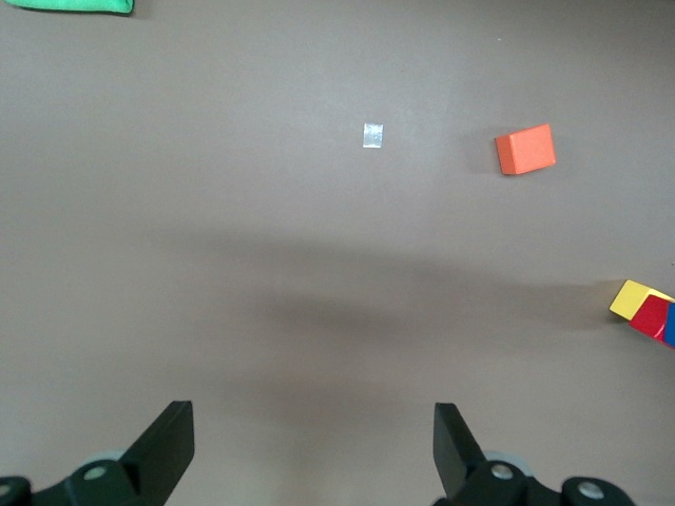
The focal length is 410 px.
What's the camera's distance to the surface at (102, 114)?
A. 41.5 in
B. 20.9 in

B

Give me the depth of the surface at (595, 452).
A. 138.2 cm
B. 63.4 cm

B

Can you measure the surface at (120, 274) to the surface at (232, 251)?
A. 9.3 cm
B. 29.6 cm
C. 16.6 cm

C

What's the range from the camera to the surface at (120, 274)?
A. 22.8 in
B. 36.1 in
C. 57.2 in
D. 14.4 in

A

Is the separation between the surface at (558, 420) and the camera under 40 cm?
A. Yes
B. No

B

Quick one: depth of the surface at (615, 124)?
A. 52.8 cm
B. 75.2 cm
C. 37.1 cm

A

